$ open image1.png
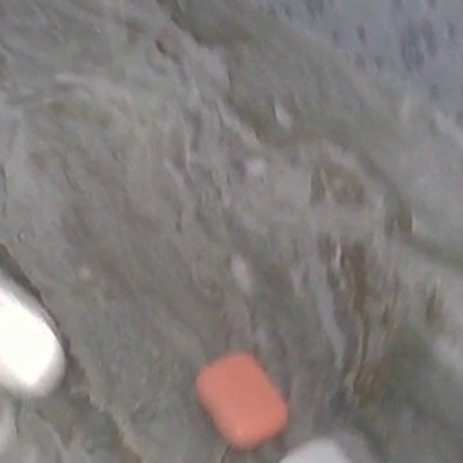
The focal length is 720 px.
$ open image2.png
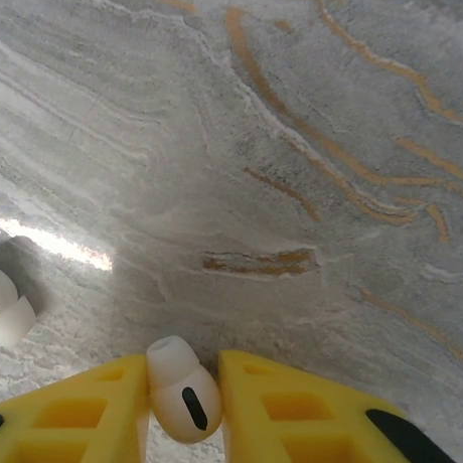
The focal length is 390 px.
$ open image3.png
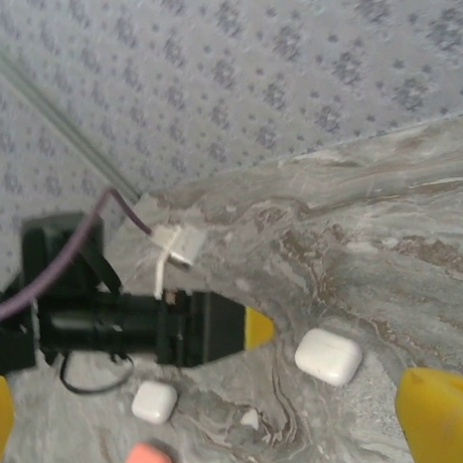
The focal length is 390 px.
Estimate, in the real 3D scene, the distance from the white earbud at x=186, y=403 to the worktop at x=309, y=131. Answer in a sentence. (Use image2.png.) I get 0.061 m.
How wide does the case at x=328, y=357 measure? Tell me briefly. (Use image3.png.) About 0.057 m.
